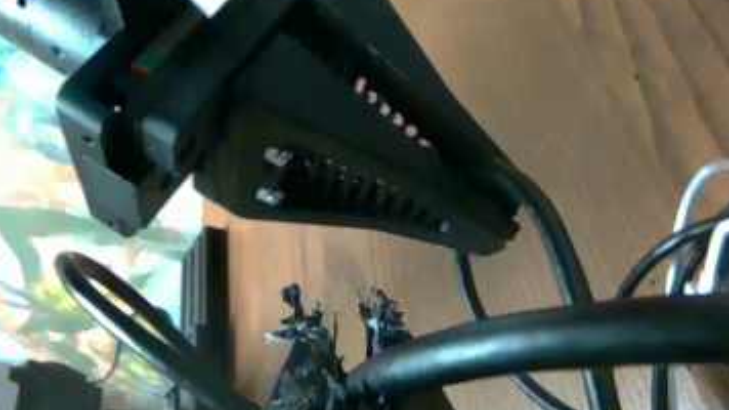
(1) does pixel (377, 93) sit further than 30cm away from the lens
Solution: no
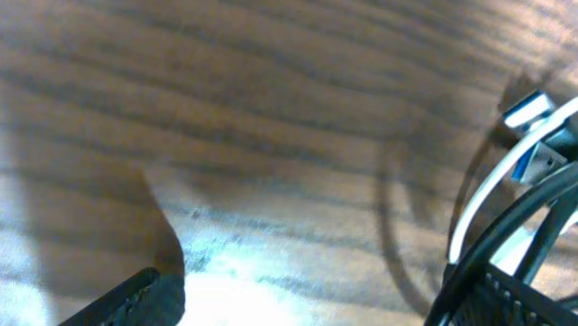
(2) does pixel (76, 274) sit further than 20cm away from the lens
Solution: no
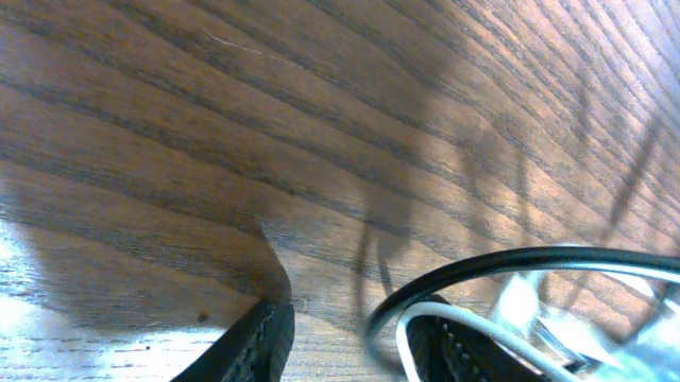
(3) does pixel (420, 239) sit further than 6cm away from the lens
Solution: yes
